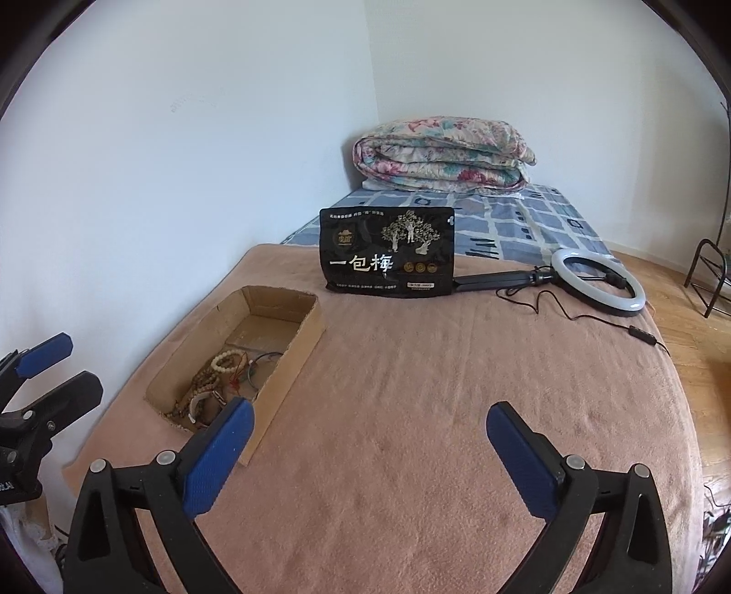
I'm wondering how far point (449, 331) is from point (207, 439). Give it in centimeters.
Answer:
roughly 38.1 cm
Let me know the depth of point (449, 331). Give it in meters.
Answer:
roughly 0.413 m
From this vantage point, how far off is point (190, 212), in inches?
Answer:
roughly 19.4 in
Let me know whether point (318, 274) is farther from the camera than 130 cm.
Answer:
no
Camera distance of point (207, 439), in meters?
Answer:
roughly 0.076 m
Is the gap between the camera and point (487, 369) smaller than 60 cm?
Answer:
yes
